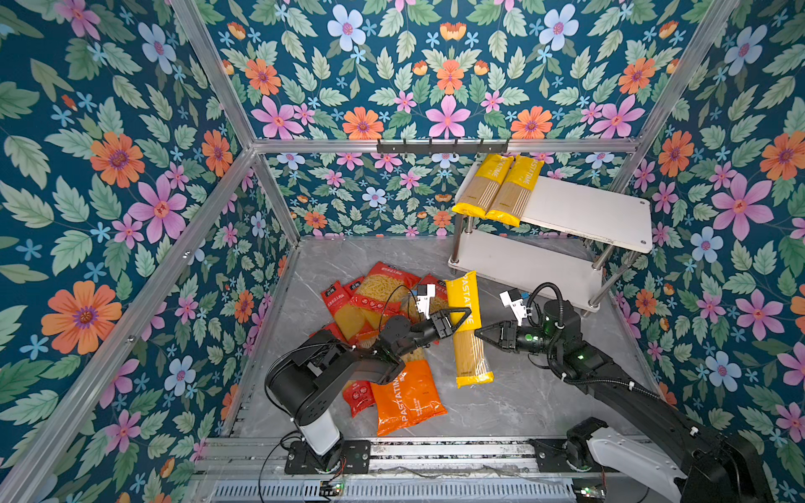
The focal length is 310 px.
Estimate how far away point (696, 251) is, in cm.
78.0
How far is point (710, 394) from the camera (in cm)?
74.6
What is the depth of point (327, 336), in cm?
53.1
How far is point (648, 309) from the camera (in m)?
0.955
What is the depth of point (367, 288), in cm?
101.1
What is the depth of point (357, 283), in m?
1.060
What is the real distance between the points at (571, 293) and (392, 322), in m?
0.629
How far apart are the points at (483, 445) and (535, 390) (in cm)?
21.0
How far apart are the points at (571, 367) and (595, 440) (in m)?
0.176
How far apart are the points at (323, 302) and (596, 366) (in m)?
0.815
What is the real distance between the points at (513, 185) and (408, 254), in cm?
49.8
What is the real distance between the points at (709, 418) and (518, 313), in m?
0.548
